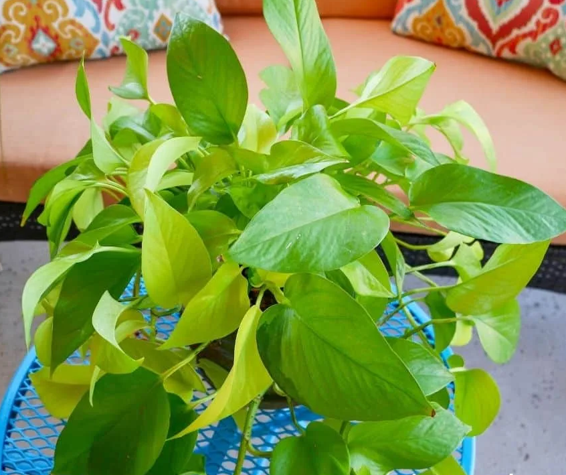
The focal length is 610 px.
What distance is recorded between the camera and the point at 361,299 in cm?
49

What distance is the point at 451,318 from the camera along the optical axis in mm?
551

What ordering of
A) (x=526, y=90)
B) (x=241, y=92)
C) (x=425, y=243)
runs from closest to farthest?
(x=241, y=92), (x=425, y=243), (x=526, y=90)

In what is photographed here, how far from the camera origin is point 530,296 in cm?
147

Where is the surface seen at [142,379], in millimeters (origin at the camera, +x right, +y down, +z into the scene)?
(-103, 104, 448)

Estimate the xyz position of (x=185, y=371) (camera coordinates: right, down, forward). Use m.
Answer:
(-0.08, 0.11, 0.51)

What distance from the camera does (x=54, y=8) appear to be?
3.96 feet

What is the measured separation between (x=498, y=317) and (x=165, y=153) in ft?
1.21

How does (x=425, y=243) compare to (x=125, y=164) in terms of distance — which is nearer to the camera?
(x=125, y=164)

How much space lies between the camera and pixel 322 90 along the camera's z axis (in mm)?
503

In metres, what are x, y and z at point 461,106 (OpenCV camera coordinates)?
(0.18, -0.13, 0.60)

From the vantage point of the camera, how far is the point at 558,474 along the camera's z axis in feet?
3.76

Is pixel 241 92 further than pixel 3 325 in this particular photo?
No

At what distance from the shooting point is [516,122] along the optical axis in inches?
46.5

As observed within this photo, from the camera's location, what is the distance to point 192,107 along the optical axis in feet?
1.50

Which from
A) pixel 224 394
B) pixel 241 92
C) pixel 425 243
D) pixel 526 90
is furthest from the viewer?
pixel 526 90

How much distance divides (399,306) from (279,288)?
0.44 feet

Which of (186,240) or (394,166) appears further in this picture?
(394,166)

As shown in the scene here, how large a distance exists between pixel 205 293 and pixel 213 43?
178 mm

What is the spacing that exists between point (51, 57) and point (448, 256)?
0.99 m

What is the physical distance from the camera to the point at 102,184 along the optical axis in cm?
52

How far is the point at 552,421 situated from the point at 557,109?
2.04 feet

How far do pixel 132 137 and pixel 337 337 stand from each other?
324 millimetres
